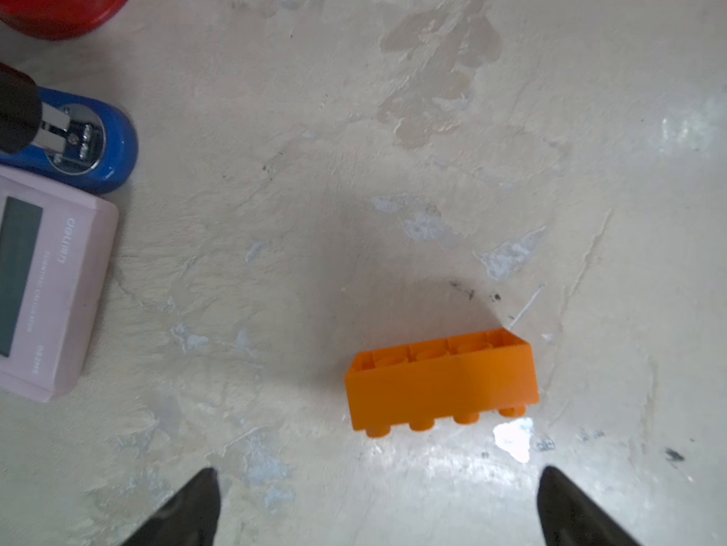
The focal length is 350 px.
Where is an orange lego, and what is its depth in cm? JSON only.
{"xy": [466, 375], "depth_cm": 11.8}
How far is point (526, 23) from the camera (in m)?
0.14
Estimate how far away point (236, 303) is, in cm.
15.5
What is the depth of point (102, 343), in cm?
16.0
